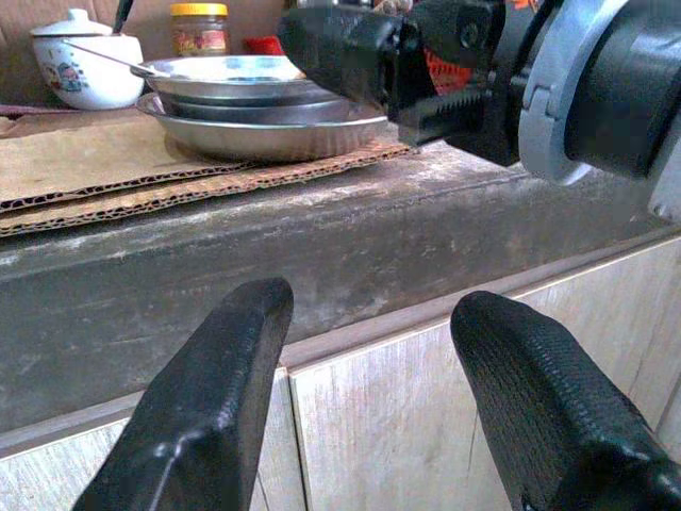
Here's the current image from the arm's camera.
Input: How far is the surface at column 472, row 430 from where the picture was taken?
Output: 35.9 centimetres
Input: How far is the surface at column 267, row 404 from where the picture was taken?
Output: 8.3 centimetres
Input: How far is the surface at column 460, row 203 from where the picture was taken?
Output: 25.2 centimetres
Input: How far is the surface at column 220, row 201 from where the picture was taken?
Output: 22.7 centimetres
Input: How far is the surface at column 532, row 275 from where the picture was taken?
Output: 31.4 centimetres
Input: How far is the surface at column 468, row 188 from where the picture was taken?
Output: 25.2 centimetres
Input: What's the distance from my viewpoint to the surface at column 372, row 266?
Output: 24.5 centimetres
